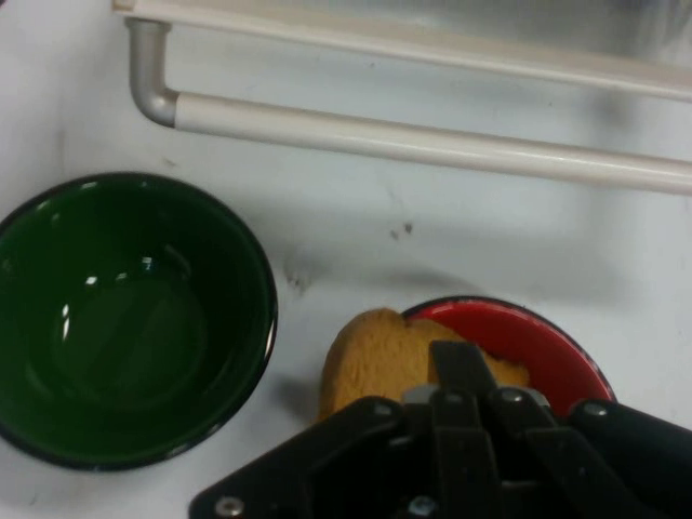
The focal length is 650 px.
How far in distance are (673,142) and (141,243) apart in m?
0.41

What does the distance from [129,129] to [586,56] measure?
0.931 ft

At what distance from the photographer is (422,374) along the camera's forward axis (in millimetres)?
333

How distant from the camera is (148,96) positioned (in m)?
0.30

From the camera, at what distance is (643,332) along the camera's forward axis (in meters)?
0.45

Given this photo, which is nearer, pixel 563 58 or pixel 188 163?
pixel 563 58

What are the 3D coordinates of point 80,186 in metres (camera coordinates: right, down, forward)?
(-0.138, -0.038, 0.343)

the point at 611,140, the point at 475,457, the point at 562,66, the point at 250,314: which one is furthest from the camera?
the point at 611,140

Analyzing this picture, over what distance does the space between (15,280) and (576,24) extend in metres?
0.47

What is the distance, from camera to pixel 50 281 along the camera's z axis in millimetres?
355

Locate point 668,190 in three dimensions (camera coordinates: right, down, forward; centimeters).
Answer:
(17.2, -3.6, 35.3)

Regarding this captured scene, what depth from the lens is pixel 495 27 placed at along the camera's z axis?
0.53m

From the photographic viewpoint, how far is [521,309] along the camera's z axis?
0.37 meters

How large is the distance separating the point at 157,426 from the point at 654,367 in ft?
1.05

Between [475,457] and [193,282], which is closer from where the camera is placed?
[475,457]

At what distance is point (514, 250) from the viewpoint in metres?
0.46

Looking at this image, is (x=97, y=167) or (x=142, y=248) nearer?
(x=142, y=248)

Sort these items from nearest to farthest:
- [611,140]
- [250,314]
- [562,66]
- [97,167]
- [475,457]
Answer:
[475,457], [562,66], [250,314], [97,167], [611,140]

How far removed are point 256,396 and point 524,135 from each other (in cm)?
27.9

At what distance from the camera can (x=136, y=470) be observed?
358 millimetres

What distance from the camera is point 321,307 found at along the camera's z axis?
41.4 centimetres

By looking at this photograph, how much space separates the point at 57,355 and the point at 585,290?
0.34 metres

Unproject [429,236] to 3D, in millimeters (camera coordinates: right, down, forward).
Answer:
(57, -15, 448)
